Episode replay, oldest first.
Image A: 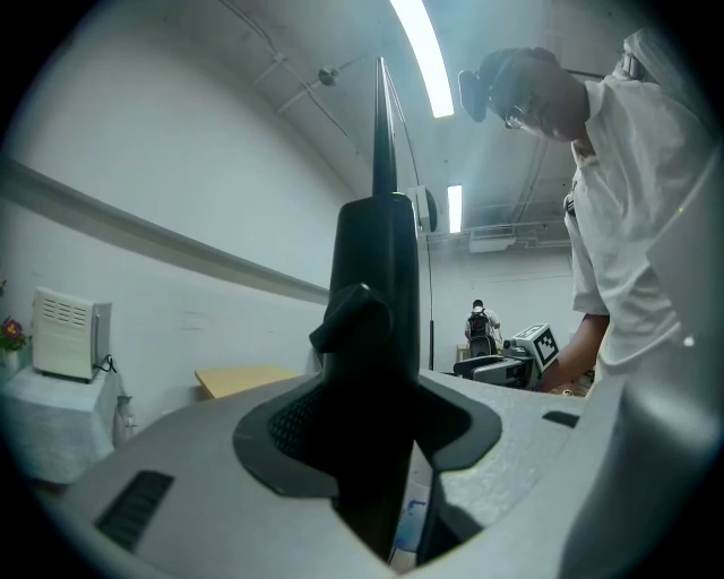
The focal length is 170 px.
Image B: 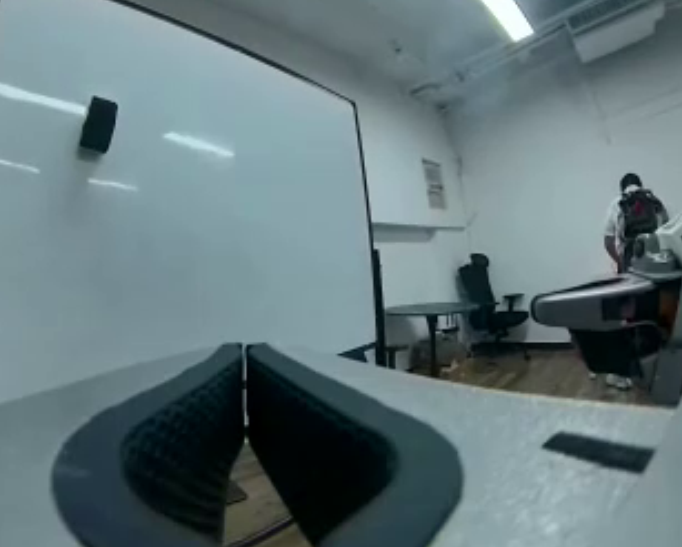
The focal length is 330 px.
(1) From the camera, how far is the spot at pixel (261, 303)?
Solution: Close to 77 cm.
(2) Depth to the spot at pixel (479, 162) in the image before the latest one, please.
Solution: Approximately 200 cm.
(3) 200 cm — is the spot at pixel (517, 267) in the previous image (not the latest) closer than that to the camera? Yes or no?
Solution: No.
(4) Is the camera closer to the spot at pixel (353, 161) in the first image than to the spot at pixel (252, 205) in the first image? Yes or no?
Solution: No.
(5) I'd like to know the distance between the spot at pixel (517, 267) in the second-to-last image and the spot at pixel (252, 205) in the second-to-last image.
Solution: Roughly 511 cm.
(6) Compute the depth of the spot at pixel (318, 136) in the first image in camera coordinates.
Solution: Roughly 162 cm.
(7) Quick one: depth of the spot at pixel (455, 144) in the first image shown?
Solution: Close to 180 cm.
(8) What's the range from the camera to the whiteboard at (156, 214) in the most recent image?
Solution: Close to 57 cm.
